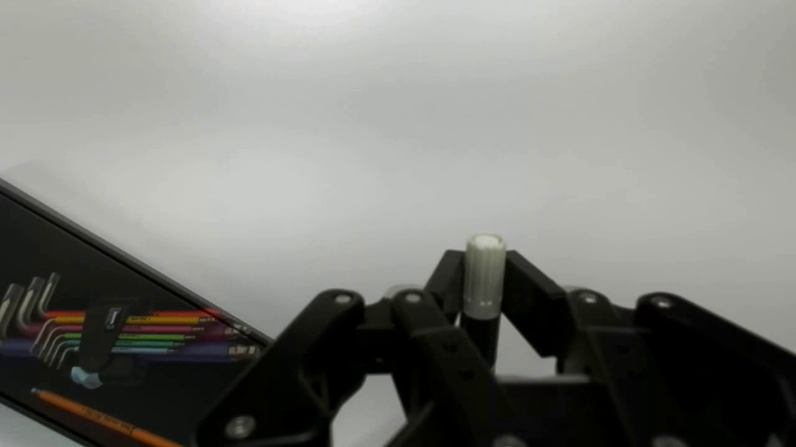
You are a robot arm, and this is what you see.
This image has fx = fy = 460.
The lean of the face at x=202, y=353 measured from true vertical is 89°.
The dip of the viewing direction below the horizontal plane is 75°.
